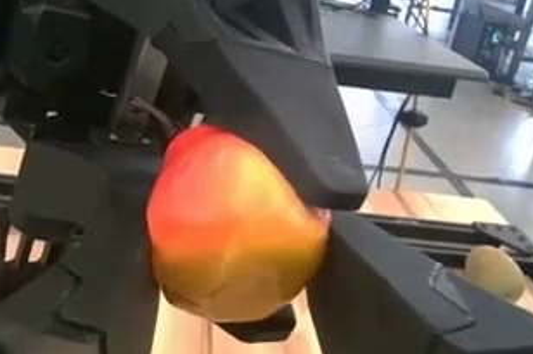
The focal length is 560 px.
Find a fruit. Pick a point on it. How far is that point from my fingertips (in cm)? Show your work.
Where the fingertips would meet: pixel (243, 216), depth ≈ 10.9 cm
Fruit: pixel (229, 230), depth ≈ 8.3 cm
Forward = object depth - fingertip depth = 8.3 - 10.9 = -2.6 cm
Right of the fingertips ≈ -0.5 cm
Down from the fingertips ≈ -0.2 cm
Straight-line distance = √(forward² + right² + down²) = √((-2.6)² + (-0.5)² + (-0.2)²) = 2.7 cm
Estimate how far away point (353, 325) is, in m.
0.080
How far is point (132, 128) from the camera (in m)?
0.162
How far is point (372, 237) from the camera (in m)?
0.084
